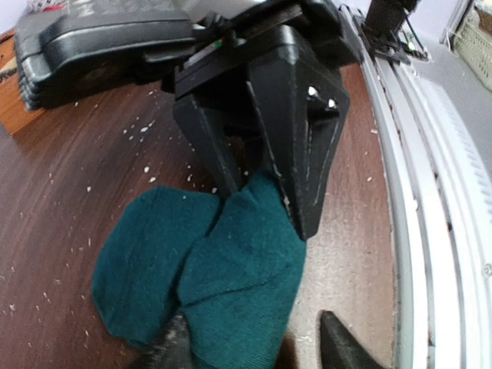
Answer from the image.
Fingers up or down in cam image for the dark teal sock @ [144, 253]: up
the dark teal sock @ [144, 253] side-to-side offset relative to the gripper: left by 54 millimetres
the dark teal sock @ [144, 253] forward distance from tips along the gripper's axis: 28 millimetres
